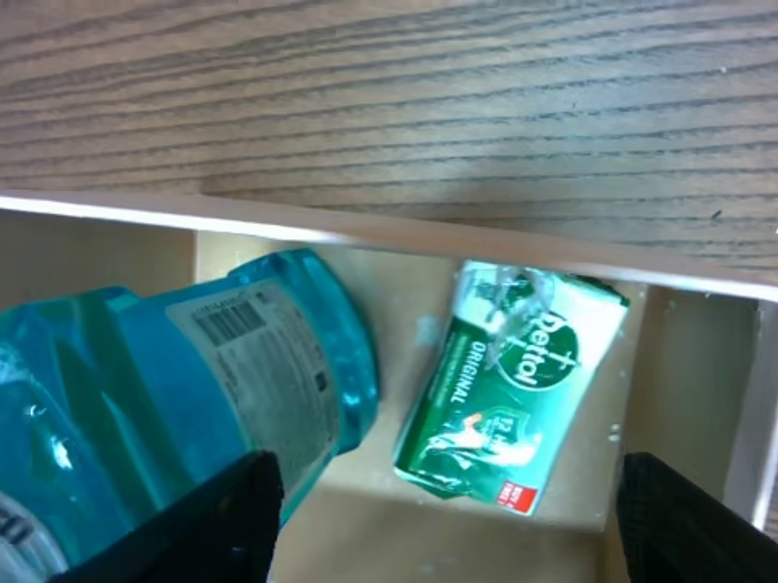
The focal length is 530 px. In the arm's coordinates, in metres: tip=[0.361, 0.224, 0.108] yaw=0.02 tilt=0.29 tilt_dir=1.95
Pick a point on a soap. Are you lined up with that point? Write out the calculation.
Soap: at (508, 389)
Going straight down, the gripper lands at: (468, 353)
Gap right in the picture ≈ 0.014 m
Gap up in the picture ≈ -0.012 m
Picture right, in the arm's axes = (cos(yaw), sin(yaw)) = (cos(0.02), sin(0.02)) = (1.000, 0.020)
Picture up, in the arm's axes = (-sin(yaw), cos(yaw)) = (-0.020, 1.000)
Move = gap right × picture right + gap up × picture up = 0.014 × (1.000, 0.020) + (-0.012) × (-0.020, 1.000) = (0.014, -0.012) m
Goal = tip + move = (0.361, 0.224) + (0.014, -0.012) = (0.375, 0.212) m
Length of the move = √(0.014² + (-0.012)²) = 0.018 m
Lined up (within 0.02 m)? 0.018 < 0.02, so yes
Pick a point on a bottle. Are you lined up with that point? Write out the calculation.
Bottle: at (170, 405)
Going straight down, the gripper lands at: (468, 353)
Gap right in the picture ≈ -0.054 m
Gap up in the picture ≈ 0.010 m, after correcting for the viewing angle (in raw pixels, the point is below the landing spot)
Picture right, in the arm's axes = (cos(yaw), sin(yaw)) = (cos(0.02), sin(0.02)) = (1.000, 0.020)
Picture up, in the arm's axes = (-sin(yaw), cos(yaw)) = (-0.020, 1.000)
Move = gap right × picture right + gap up × picture up = -0.054 × (1.000, 0.020) + 0.010 × (-0.020, 1.000) = (-0.054, 0.009) m
Goal = tip + move = (0.361, 0.224) + (-0.054, 0.009) = (0.307, 0.233) m
Length of the move = √((-0.054)² + 0.009²) = 0.055 m
Lined up (within 0.02 m)? 0.055 ≥ 0.02, so no
